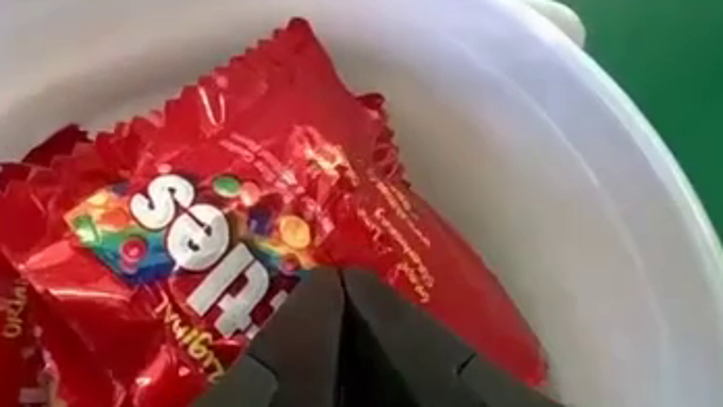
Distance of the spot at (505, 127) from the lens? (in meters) 0.130 m
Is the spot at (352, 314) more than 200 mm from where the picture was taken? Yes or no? No
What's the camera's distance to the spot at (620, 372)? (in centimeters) 12.2 cm
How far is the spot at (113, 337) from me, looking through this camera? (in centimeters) 9.7 cm
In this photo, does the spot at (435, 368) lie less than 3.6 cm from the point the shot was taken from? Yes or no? No
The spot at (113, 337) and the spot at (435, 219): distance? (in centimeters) 6.1 cm
